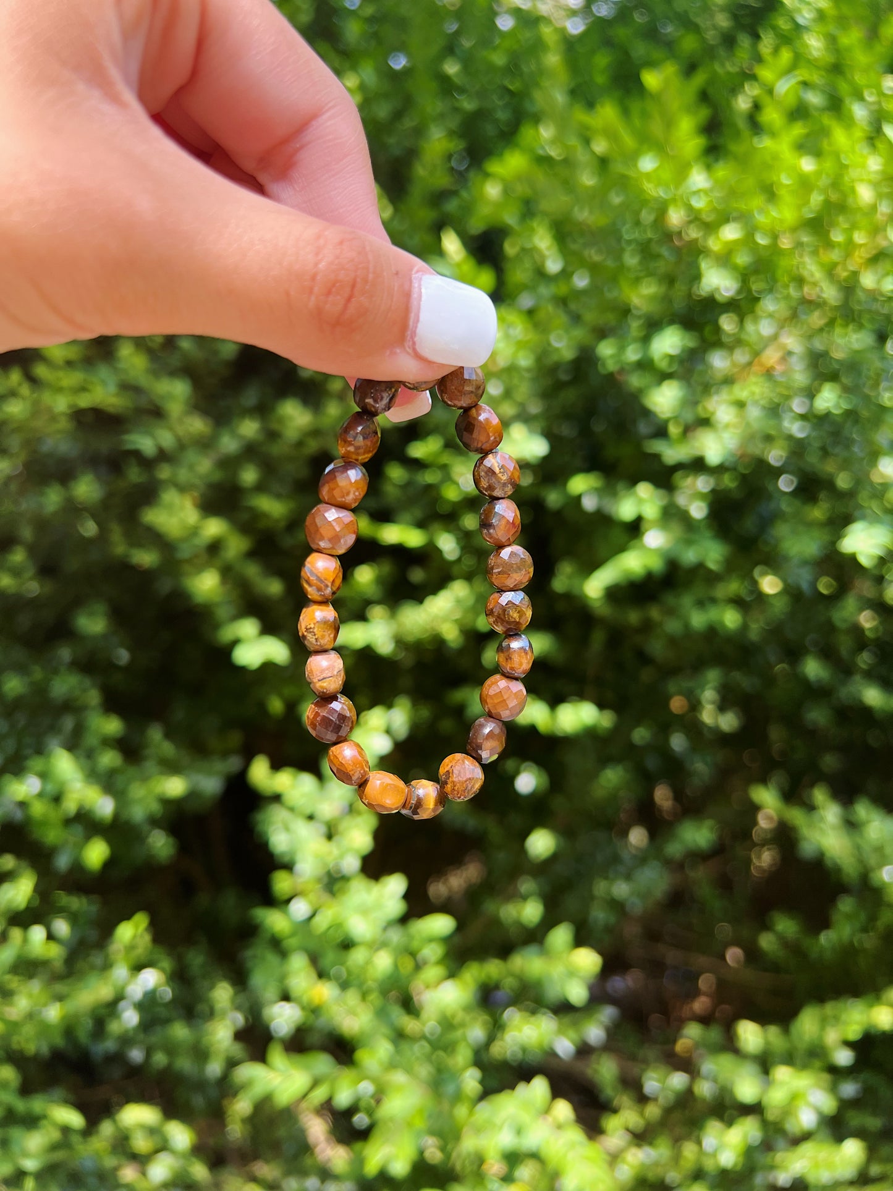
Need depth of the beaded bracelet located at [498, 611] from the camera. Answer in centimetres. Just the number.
20.4
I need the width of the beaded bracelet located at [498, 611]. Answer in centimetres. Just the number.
3.8
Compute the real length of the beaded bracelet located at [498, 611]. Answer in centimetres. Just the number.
7.5
